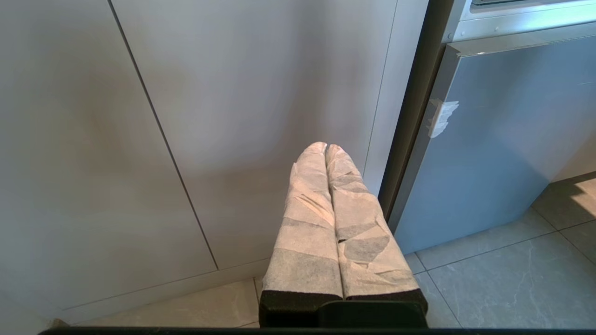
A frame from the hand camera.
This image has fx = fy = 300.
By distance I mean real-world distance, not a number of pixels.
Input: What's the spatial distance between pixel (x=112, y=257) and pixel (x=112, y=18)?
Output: Approximately 58.8 centimetres
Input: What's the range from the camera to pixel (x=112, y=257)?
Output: Approximately 77.5 centimetres
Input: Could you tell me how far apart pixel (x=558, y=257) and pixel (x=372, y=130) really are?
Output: Approximately 96.5 centimetres
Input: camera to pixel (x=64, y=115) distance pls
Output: Approximately 50.7 centimetres
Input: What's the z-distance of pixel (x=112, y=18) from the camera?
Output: Approximately 43.6 centimetres
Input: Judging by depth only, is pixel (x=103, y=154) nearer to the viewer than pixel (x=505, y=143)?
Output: Yes
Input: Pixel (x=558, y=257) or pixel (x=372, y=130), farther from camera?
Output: Pixel (x=558, y=257)
